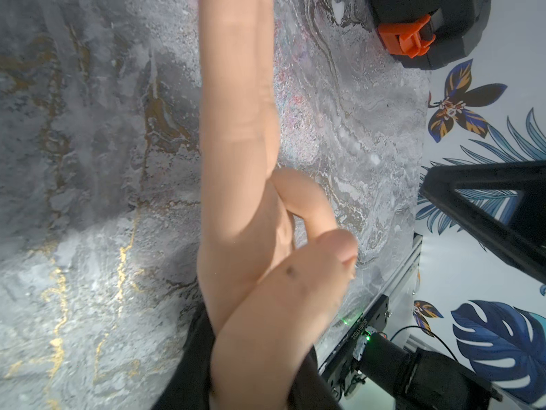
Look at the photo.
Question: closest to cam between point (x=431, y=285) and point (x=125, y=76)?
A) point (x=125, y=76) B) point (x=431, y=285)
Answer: A

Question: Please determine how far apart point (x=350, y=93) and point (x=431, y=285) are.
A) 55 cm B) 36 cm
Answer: A

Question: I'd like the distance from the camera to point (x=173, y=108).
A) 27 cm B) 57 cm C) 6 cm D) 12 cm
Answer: D

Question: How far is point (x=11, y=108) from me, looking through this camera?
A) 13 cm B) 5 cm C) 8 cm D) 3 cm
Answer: C

